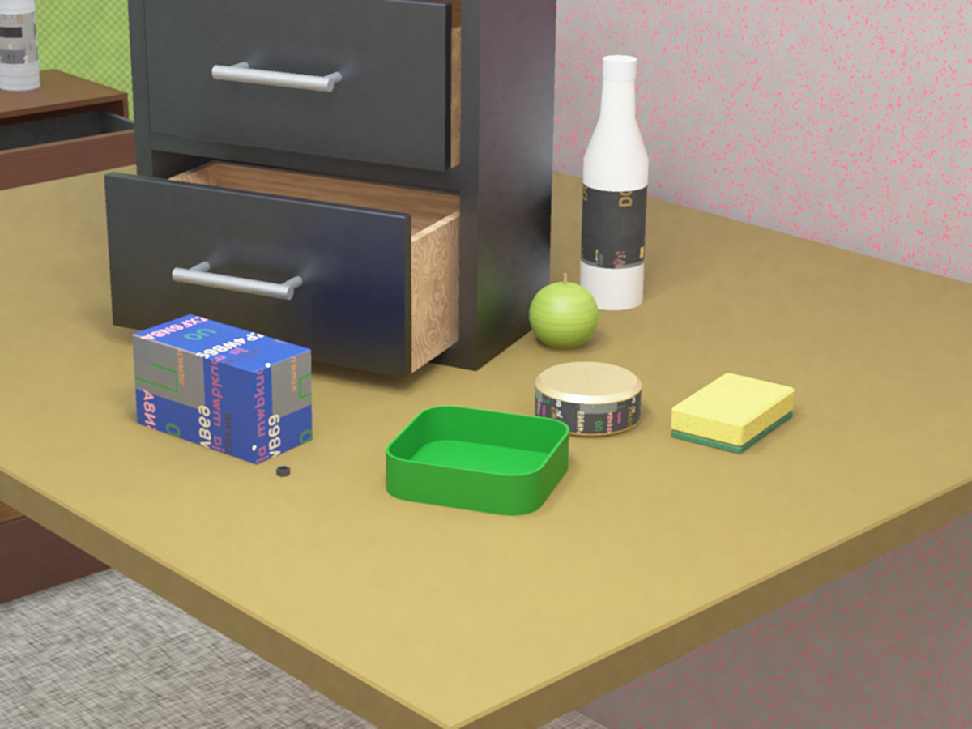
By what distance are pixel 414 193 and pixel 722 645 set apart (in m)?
0.83

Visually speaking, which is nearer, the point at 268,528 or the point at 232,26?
the point at 268,528

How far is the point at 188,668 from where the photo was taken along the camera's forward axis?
8.486ft

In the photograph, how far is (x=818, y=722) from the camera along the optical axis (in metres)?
2.18

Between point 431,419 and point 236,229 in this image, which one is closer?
point 431,419

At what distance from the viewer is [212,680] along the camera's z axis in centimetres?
255.7

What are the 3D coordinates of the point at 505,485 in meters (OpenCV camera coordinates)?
(0.013, 0.086, 1.349)

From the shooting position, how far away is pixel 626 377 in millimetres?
1522

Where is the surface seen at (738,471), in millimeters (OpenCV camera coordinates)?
(190, 81, 1435)

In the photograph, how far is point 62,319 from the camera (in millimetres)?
1742

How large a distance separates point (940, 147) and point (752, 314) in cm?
28.1

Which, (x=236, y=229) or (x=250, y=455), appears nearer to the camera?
(x=250, y=455)

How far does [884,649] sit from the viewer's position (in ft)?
6.84

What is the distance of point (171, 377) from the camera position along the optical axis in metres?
1.47

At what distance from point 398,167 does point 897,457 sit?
0.47 metres

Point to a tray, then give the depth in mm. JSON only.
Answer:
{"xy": [478, 451], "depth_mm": 1458}

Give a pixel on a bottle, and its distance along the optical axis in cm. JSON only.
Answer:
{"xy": [615, 195], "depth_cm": 174.7}

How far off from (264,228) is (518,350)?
257 millimetres

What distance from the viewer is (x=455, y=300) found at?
1.63 metres
